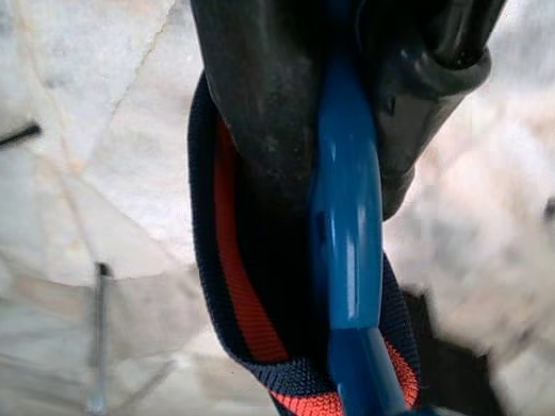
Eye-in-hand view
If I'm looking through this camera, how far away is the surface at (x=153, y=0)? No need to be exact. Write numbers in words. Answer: seventy-four centimetres
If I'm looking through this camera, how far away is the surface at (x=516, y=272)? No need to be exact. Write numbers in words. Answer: one hundred two centimetres
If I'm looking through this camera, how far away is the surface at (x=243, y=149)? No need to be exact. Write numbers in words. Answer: seven centimetres
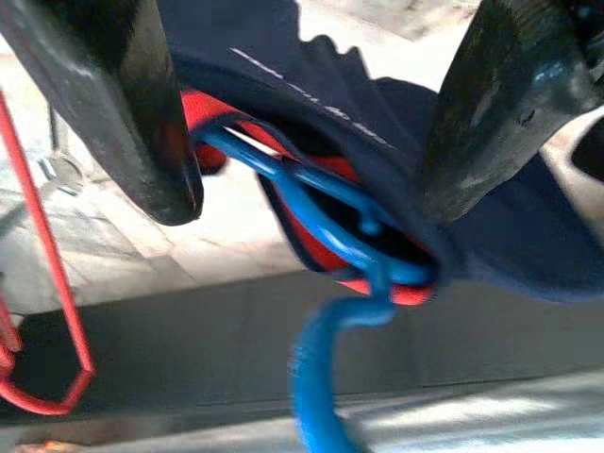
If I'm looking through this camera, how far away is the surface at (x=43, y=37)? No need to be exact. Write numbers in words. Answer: six centimetres
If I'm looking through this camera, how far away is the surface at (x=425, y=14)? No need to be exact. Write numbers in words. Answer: seventy-five centimetres
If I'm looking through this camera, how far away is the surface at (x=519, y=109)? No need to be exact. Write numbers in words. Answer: six centimetres
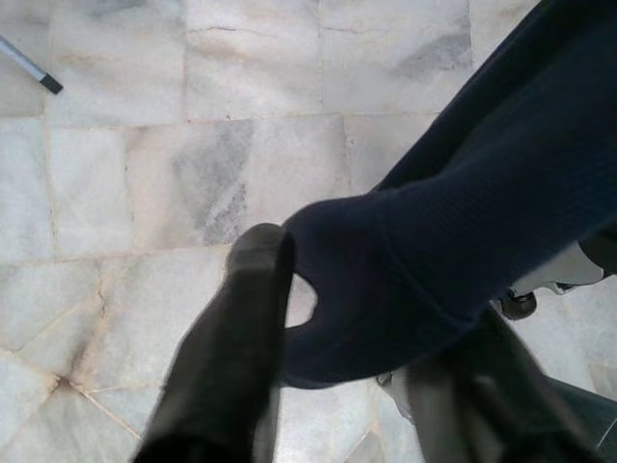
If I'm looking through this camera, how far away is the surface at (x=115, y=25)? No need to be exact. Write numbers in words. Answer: seventy-nine centimetres
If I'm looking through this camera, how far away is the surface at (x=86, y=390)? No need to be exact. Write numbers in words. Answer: sixty-seven centimetres
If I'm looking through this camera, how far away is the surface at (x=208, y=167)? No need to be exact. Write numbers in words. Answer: seventy-five centimetres
